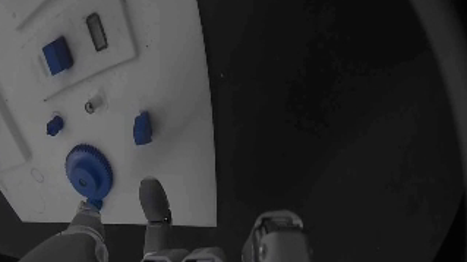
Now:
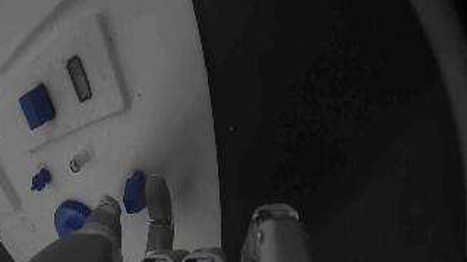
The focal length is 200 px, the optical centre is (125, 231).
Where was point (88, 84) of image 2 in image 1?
[105, 36]
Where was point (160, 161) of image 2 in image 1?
[164, 103]
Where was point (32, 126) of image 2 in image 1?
[52, 72]
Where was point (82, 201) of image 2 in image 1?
[93, 144]
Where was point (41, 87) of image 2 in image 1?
[61, 39]
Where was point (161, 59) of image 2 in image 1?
[166, 18]
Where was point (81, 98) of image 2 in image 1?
[97, 48]
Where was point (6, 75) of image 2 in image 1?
[25, 31]
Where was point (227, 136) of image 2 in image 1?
[220, 82]
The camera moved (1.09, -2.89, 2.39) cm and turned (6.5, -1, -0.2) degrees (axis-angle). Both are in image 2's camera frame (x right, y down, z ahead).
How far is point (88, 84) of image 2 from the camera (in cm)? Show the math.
In image 1: (105, 36)
Lens distortion: too large to triangulate
Depth: about 11.4 cm
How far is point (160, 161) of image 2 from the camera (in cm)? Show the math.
In image 1: (164, 103)
Lens distortion: too large to triangulate
Depth: about 13.8 cm
